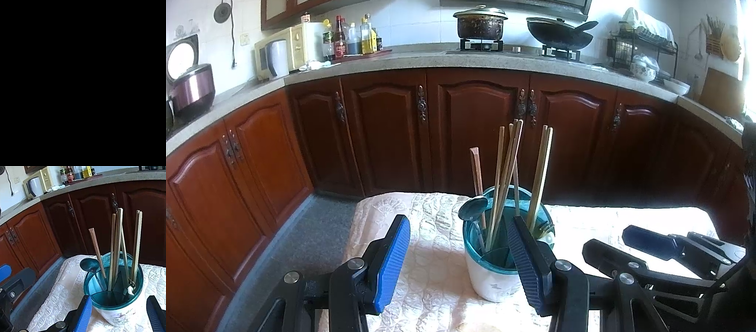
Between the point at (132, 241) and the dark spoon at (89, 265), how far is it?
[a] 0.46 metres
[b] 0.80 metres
b
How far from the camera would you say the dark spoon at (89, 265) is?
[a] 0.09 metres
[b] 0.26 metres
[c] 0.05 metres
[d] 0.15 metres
b
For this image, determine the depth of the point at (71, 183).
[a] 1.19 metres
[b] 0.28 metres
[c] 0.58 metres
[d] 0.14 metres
a
